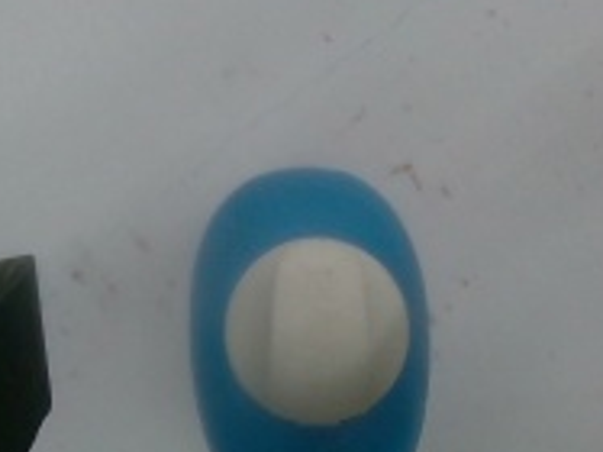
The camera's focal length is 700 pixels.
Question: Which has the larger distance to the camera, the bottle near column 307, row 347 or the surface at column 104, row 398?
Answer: The surface at column 104, row 398.

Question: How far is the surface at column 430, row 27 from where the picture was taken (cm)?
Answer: 32.7 centimetres.

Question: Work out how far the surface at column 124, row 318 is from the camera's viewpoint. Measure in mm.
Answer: 308 millimetres.

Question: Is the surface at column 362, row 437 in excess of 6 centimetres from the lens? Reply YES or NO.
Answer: YES.

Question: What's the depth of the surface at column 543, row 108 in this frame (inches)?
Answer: 12.8 inches.

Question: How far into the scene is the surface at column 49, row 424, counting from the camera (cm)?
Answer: 30.3 centimetres.

